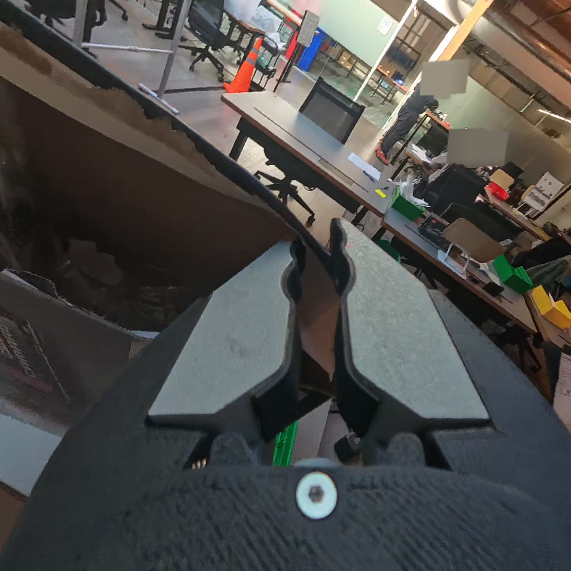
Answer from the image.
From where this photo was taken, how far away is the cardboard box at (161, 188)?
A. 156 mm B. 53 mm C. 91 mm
A

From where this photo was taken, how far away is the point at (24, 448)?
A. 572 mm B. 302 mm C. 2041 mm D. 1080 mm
A

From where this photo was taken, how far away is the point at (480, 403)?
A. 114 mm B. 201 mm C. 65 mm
C

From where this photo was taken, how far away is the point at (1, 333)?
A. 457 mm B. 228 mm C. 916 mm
B

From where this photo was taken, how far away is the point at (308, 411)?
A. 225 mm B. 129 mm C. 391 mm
A

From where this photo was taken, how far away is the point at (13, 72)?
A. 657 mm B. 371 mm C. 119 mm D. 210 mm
C

